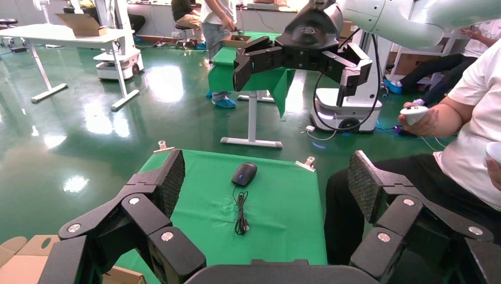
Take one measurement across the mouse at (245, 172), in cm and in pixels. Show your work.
Actual size ~ 9.3 cm
Opposite edges: (238, 186), (251, 162)
Size in the image = sqrt((251 - 238)**2 + (186 - 162)**2) = 27 px
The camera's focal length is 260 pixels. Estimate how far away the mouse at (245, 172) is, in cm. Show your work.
Depth = focal length * actual size / size in the image = 260 * 9.3 / 27 = 89.6 cm
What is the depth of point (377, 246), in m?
0.08
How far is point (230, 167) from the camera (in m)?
0.89
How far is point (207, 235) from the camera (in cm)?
66.3
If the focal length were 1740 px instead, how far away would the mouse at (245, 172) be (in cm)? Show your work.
Depth = focal length * actual size / size in the image = 1740 * 9.3 / 27 = 599.3 cm
